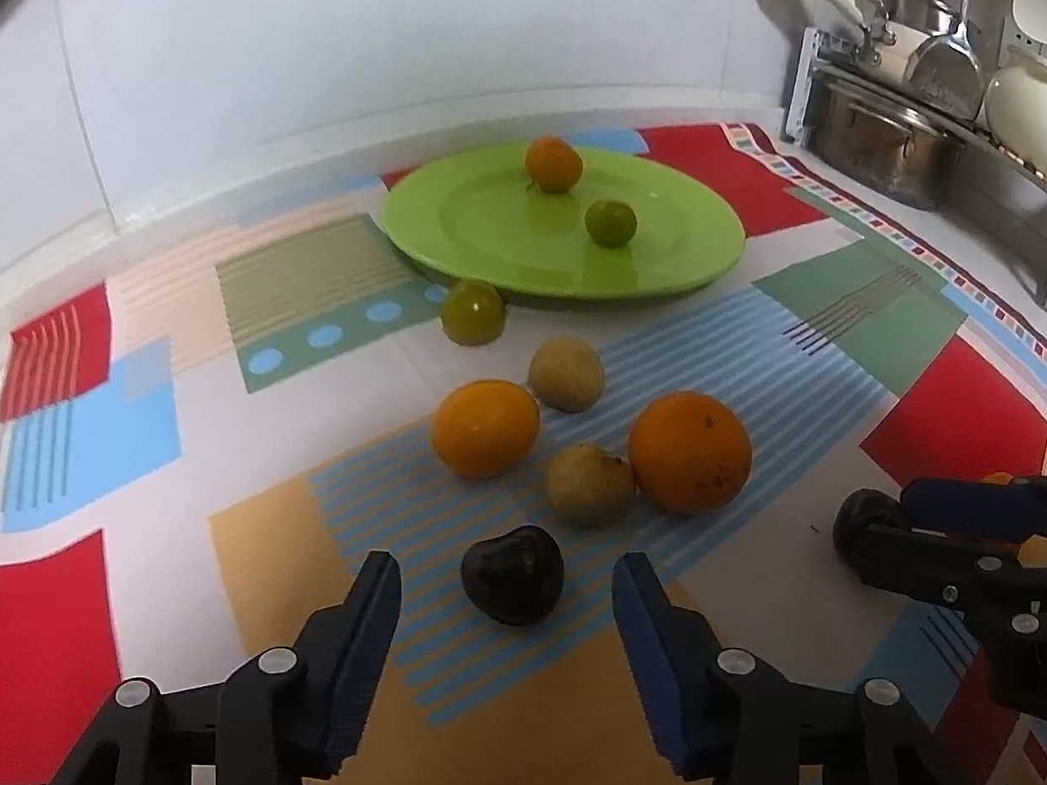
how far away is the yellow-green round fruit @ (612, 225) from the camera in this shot ~266 mm.
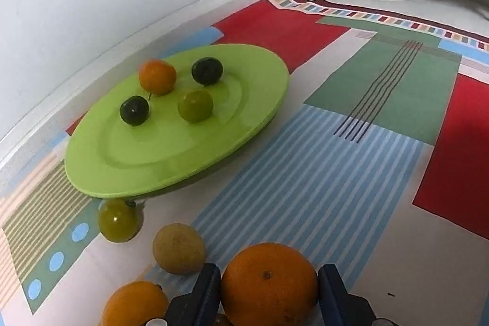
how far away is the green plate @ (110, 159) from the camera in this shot ~221 mm.
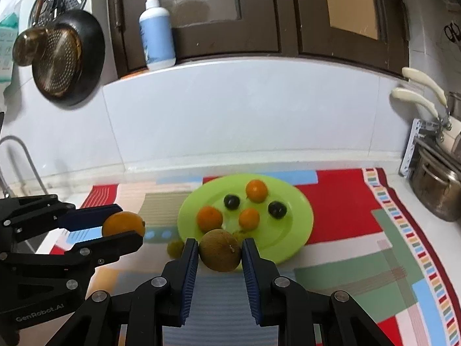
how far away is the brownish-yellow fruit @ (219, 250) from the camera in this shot ~110 mm.
